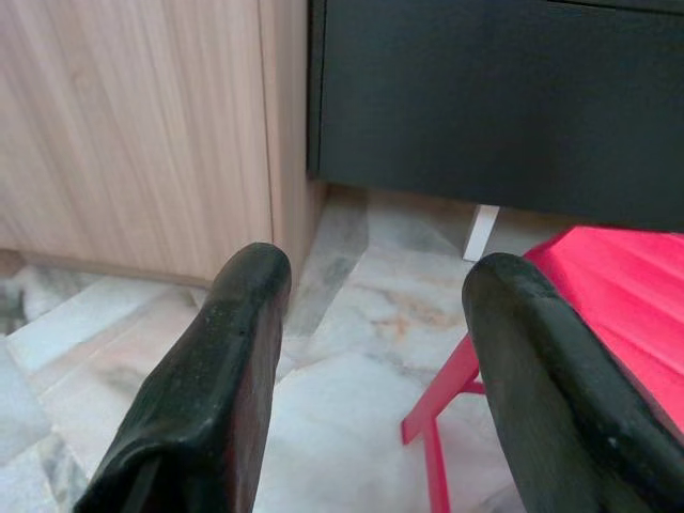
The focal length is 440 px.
depth of the surface at (445, 340)
Use inches. 32.3 inches.
How much farther away does the surface at (305, 345) sit than the surface at (52, 33), in inches? 11.2 inches.
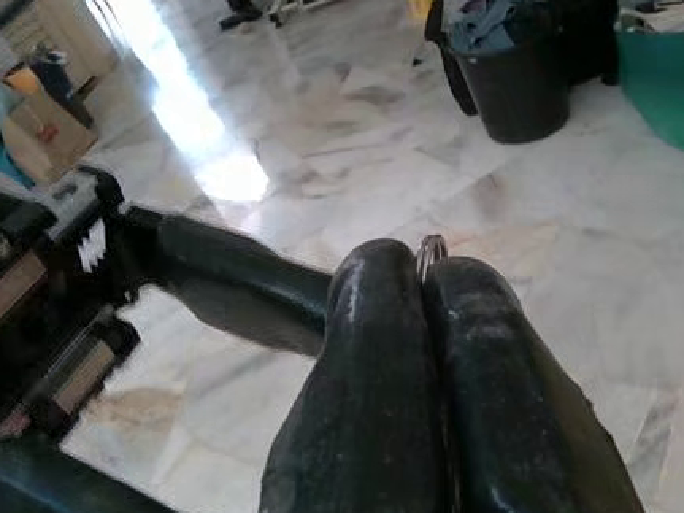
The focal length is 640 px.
depth of the surface at (292, 318)
Use inches. 5.5 inches.
How much farther away does the surface at (640, 323) sit than the surface at (516, 362), in inches? 38.5 inches.
